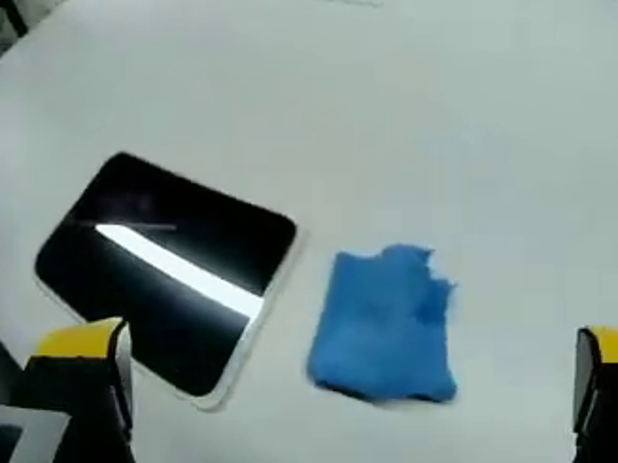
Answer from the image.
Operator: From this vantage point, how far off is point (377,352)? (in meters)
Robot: 0.235 m.
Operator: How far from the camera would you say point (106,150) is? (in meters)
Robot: 0.391 m.
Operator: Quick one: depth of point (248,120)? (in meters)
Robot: 0.382 m.
